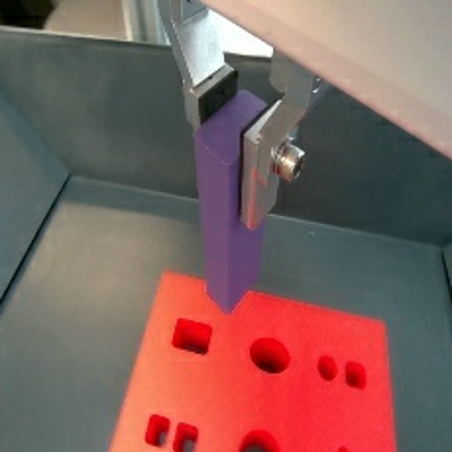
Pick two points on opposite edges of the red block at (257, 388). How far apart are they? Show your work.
Actual span ~ 23.3 cm
Endpoints: (128, 388), (390, 388)
Apparent span = 390 - 128 = 262 px
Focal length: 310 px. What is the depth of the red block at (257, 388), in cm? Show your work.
Distance from the camera = focal length * actual span / apparent span = 310 * 23.3 / 262 = 27.6 cm
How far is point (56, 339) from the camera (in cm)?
34.8
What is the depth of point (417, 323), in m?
0.352
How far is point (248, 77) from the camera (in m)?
0.351
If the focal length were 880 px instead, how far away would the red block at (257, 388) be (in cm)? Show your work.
Distance from the camera = focal length * actual span / apparent span = 880 * 23.3 / 262 = 78.3 cm
